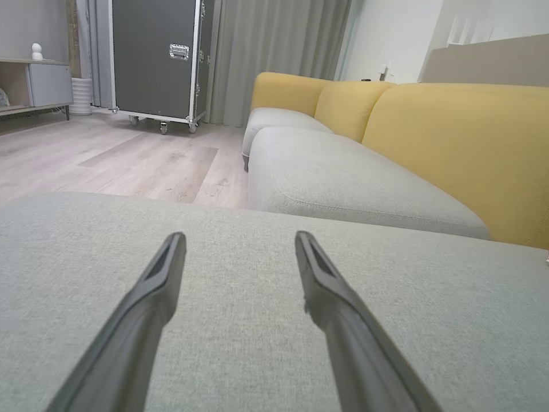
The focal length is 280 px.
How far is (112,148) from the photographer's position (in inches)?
71.34

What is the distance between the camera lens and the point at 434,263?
1.217ft

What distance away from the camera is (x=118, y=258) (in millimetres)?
261

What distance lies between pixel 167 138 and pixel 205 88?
3.242ft

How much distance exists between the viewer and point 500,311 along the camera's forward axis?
0.984 ft

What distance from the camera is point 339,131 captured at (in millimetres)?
1984

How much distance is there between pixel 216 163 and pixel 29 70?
155.2 cm

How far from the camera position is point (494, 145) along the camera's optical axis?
31.93 inches

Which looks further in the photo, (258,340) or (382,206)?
(382,206)

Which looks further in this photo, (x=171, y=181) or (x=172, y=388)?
(x=171, y=181)

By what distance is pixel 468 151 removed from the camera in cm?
89.6

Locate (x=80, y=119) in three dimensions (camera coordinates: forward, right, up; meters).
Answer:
(2.495, -1.864, 0.847)

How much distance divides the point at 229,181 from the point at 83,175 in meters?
0.779

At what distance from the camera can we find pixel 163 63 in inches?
87.78

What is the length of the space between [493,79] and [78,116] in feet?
10.363

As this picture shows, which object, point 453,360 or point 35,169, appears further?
point 35,169

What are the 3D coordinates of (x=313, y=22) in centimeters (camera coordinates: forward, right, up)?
(320.8, 42.5, 203.5)

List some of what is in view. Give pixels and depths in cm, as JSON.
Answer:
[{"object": "black wheeled case", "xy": [156, 58], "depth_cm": 220.7}]
